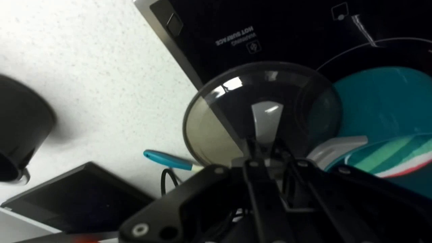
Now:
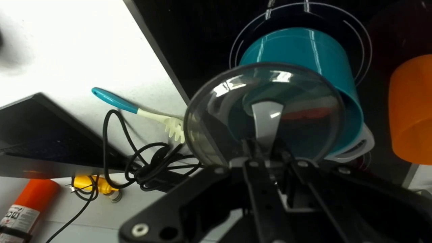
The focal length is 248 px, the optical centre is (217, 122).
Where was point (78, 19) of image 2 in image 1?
[133, 90]
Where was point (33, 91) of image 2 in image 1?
[83, 162]
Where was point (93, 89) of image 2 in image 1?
[145, 152]
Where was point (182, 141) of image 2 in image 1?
hidden
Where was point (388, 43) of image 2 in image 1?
out of view
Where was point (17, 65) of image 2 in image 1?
[69, 140]
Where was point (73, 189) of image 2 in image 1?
out of view
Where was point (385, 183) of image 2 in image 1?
on the gripper
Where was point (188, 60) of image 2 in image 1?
hidden
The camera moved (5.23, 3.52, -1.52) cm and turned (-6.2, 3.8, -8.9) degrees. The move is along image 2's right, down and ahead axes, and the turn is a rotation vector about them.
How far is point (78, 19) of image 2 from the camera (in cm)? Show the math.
In image 1: (133, 90)
Lens distortion: small
With the camera's turn undone = (133, 90) rotated by (6.2, -3.8, 8.9) degrees = (121, 46)
Shift in x = 121 - 78 = 43 px
Pixels from centre = 121 - 217 = -96 px
Depth = (focal length × move right - pixels from centre × move ahead) / shift = (248 × 5.23 - (-96) × (-1.52)) / 43 = (1297.04 - 145.92) / 43 = 1151.12 / 43 = 26.8 cm
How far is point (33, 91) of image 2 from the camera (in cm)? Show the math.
In image 1: (83, 162)
Lens distortion: small
With the camera's turn undone = (83, 162) rotated by (6.2, -3.8, 8.9) degrees = (59, 113)
Shift in x = 59 - 33 = 26 px
Pixels from centre = 59 - 217 = -158 px
Depth = (focal length × move right - pixels from centre × move ahead) / shift = (248 × 5.23 - (-158) × (-1.52)) / 26 = (1297.04 - 240.16) / 26 = 1056.88 / 26 = 40.6 cm
